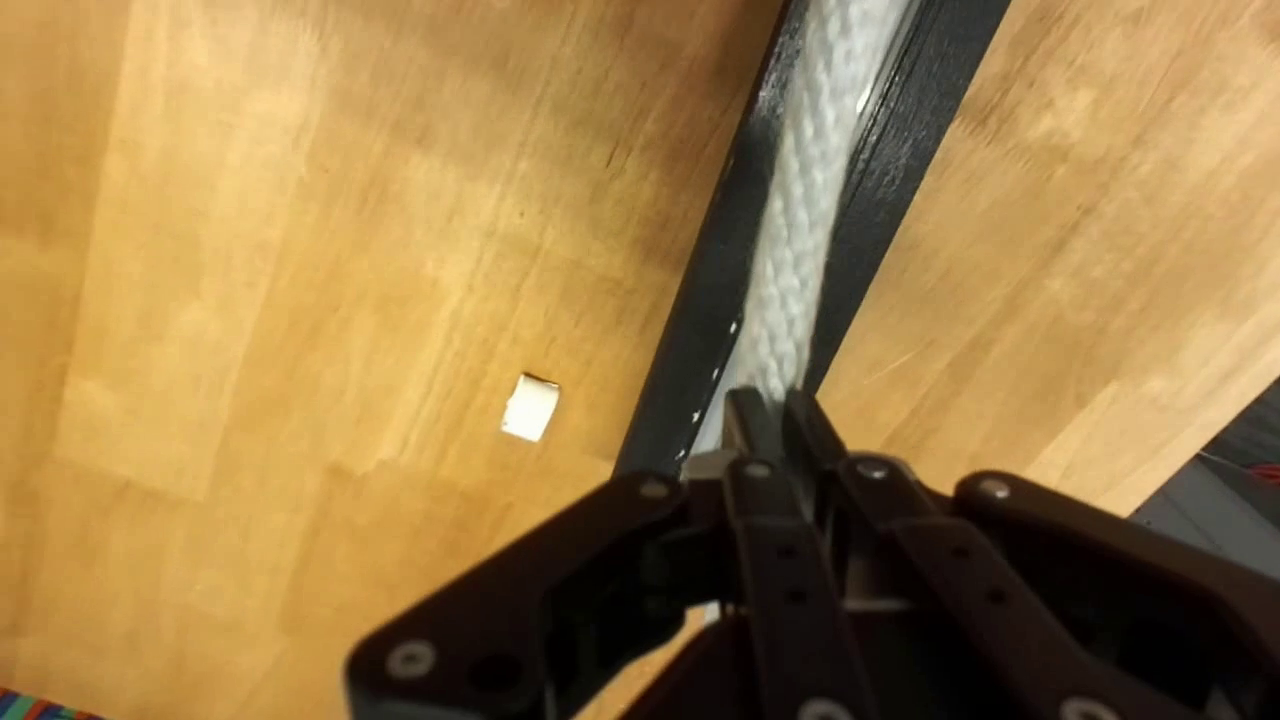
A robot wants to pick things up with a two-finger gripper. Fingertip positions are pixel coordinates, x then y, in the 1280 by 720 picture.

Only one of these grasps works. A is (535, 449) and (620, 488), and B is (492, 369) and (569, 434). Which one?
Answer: B

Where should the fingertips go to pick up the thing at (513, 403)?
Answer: [[490, 387], [570, 418]]

